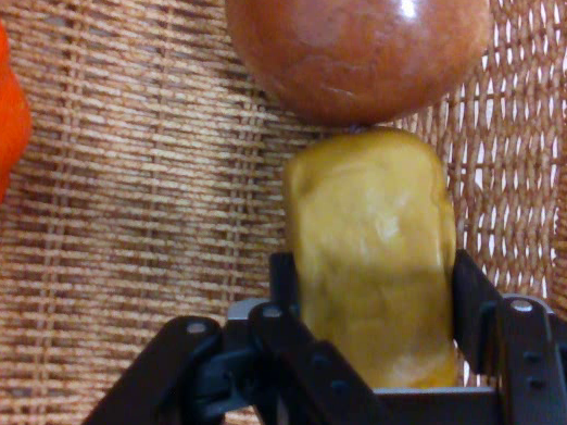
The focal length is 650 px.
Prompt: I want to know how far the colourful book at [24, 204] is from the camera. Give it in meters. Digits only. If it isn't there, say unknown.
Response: unknown

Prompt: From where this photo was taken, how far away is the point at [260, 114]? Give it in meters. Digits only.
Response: 0.234

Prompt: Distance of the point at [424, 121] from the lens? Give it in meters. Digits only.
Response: 0.244

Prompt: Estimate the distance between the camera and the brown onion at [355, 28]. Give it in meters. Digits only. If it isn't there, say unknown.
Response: 0.177

